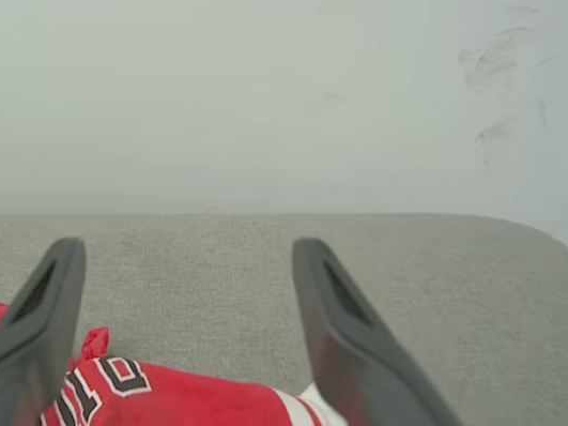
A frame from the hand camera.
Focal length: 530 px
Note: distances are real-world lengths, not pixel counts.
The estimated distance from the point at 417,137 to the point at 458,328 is 14.1 inches.
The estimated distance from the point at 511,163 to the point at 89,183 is 21.7 inches.
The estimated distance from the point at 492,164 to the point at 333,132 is 8.4 inches.
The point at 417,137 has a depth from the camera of 27.5 inches.
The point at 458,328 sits 15.4 inches from the camera.
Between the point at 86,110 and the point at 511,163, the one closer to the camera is the point at 86,110.
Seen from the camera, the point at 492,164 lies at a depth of 28.8 inches.
